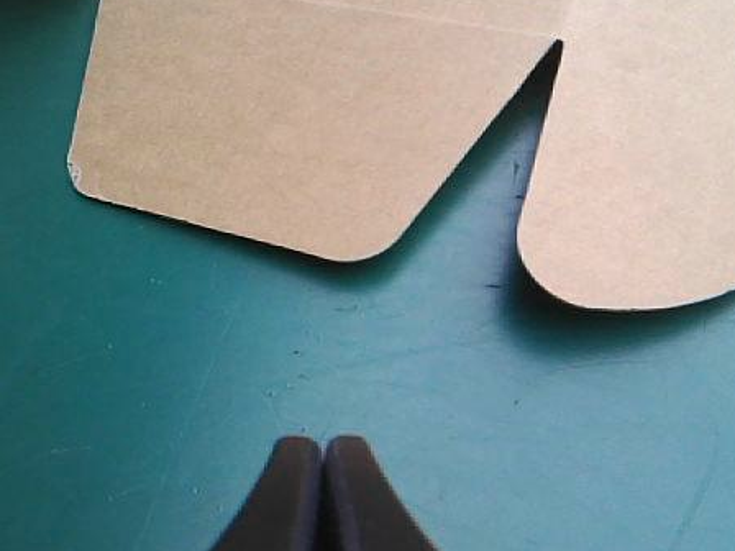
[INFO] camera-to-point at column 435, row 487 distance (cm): 23.1
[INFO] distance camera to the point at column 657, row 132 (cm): 26.2
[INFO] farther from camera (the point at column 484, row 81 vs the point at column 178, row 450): point at column 484, row 81
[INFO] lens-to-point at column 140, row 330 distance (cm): 25.4
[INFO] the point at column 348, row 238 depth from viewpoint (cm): 26.2
